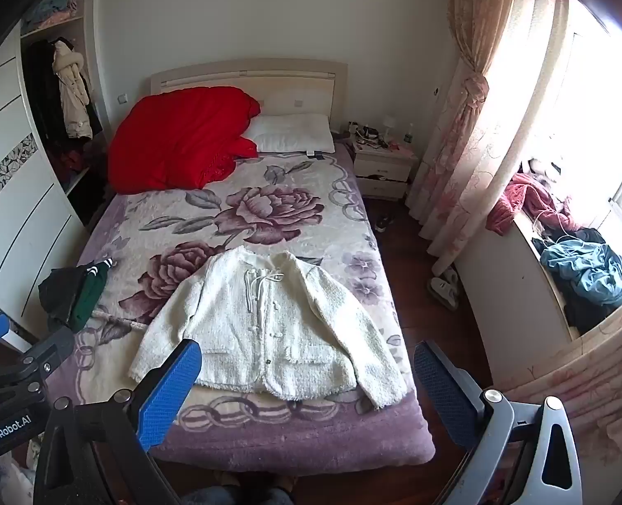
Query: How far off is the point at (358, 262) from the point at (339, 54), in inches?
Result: 59 in
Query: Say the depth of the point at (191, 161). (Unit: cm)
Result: 110 cm
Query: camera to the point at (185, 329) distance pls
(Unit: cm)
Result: 58 cm
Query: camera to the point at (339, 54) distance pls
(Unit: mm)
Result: 1371 mm
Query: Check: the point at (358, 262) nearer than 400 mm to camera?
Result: Nope
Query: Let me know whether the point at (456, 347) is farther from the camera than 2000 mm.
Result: Nope
